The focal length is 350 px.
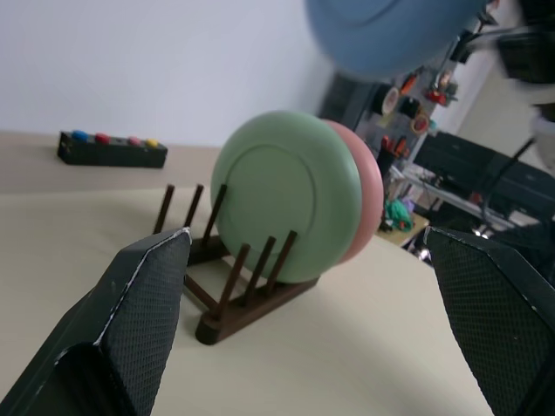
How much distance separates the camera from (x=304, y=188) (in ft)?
1.111

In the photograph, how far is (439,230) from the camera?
3.69 inches

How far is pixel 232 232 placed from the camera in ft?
1.297

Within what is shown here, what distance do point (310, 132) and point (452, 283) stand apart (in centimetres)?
26.7

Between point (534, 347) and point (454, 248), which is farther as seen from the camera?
point (454, 248)

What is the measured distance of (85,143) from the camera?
525 millimetres

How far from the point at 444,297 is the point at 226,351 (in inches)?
9.47

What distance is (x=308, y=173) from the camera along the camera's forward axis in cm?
33.5

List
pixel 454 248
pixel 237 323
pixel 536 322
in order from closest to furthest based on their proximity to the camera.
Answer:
pixel 536 322 → pixel 454 248 → pixel 237 323

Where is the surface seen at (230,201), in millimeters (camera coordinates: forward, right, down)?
(393, -53, -7)

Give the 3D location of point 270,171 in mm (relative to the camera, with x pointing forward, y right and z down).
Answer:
(360, -8, -38)

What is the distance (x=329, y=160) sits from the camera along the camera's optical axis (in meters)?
0.328

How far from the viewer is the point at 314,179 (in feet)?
1.089

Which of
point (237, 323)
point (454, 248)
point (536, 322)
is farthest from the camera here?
point (237, 323)

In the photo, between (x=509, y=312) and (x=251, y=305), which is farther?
(x=251, y=305)

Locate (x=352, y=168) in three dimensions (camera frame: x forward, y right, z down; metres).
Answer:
(0.332, 0.072, -0.038)

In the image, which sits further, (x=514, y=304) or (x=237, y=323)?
(x=237, y=323)

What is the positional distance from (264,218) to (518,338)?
0.310m

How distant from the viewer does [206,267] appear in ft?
1.308

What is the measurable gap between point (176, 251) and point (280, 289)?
0.305 metres

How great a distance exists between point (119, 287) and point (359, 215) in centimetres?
29.7

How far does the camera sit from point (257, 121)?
36.7 centimetres

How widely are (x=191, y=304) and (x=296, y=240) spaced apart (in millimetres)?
119
